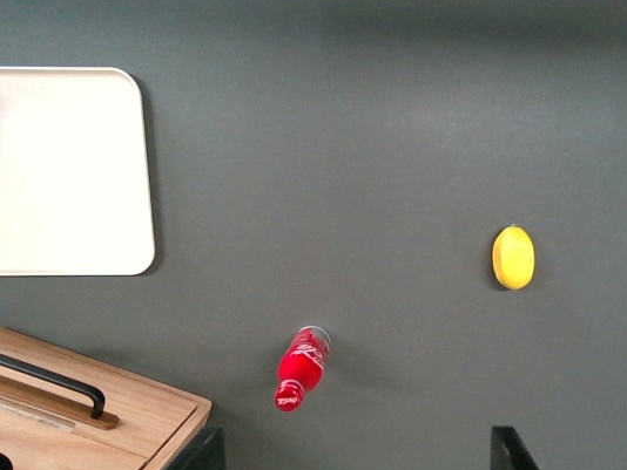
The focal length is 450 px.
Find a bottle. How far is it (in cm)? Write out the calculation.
Pixel: (301, 366)
Edge pixels: (280, 362), (321, 375)
Size in the image = √((321 - 280)² + (375 - 362)²) = 43 px
Actual size ≈ 5.1 cm
Distance from the camera = focal length × actual size / size in the image = 450 × 5.1 / 43 = 53.4 cm
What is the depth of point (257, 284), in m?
0.634
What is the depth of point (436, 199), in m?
0.628
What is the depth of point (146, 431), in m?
0.523
